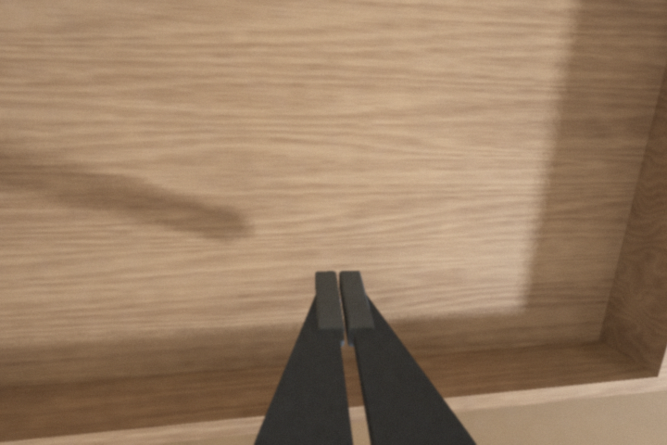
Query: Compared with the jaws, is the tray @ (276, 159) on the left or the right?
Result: left
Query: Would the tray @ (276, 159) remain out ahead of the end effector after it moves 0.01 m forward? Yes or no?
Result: yes
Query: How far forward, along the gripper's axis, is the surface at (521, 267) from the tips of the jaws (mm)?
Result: 28 mm
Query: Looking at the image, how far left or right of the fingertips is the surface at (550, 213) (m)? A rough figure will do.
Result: right 0.09 m
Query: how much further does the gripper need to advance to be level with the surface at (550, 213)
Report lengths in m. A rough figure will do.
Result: 0.03 m
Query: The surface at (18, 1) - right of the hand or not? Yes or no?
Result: no
